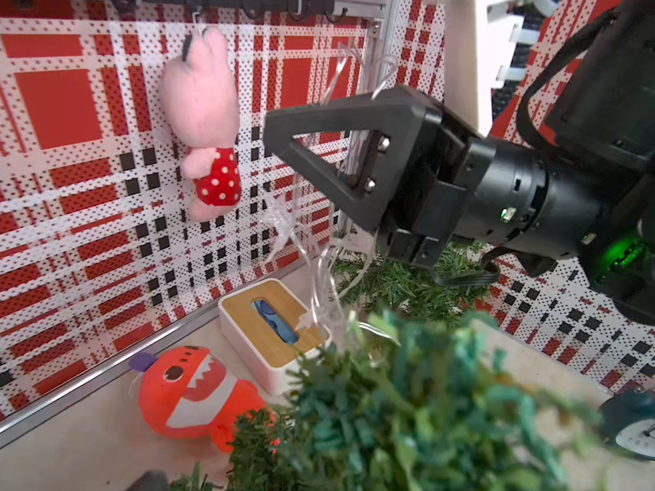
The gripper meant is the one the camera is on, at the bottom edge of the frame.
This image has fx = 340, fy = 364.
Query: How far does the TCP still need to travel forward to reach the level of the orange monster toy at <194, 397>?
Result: That'd be 0.257 meters.
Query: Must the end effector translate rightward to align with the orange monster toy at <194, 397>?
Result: no
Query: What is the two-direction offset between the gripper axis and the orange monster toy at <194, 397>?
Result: You'd move 0.149 meters to the left and 0.207 meters down.
